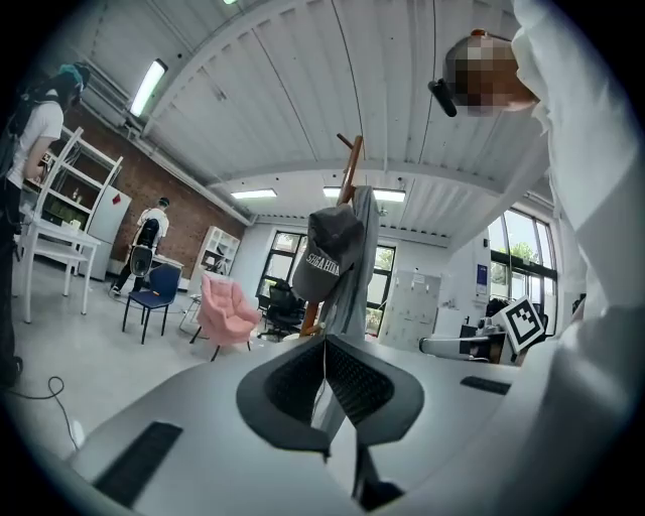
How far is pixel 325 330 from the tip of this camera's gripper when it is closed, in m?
0.31

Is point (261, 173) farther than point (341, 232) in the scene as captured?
Yes

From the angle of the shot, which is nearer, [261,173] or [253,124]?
[253,124]

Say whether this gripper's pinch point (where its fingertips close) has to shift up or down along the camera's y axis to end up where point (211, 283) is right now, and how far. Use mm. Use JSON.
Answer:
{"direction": "down", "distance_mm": 241}

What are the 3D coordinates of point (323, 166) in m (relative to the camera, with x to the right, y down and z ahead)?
(-0.011, -1.373, 2.064)

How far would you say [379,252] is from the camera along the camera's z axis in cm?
365.2

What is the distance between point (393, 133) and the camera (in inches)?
54.13

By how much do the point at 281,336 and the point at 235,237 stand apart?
3.28 meters

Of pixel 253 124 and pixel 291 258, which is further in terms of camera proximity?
pixel 291 258

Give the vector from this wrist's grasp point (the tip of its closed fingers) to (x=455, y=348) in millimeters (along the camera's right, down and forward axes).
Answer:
(184, 78, 53)

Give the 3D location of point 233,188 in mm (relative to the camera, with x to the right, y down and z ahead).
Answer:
(-2176, -1691, 3174)

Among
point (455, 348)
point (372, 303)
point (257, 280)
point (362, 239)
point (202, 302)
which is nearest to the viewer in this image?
point (455, 348)

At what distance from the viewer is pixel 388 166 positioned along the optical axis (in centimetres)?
174.7

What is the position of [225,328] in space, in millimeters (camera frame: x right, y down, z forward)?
(-963, 677, 1268)

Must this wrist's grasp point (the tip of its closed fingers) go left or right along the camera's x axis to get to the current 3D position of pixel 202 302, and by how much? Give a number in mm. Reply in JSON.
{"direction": "left", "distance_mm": 1323}

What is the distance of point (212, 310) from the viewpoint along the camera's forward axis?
51.17 inches

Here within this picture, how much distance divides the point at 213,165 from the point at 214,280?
8.598 ft

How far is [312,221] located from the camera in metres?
0.37

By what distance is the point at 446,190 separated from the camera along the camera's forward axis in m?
1.88

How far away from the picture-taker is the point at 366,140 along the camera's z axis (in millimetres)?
1577

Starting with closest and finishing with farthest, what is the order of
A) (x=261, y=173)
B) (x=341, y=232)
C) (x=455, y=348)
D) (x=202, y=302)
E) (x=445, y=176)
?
(x=455, y=348), (x=341, y=232), (x=202, y=302), (x=445, y=176), (x=261, y=173)

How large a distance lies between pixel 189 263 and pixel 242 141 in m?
3.04

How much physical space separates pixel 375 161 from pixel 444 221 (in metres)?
1.99

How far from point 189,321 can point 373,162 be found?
3.51 metres

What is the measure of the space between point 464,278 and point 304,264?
4084 mm

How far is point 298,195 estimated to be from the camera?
10.236 ft

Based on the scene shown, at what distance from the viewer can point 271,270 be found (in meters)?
4.36
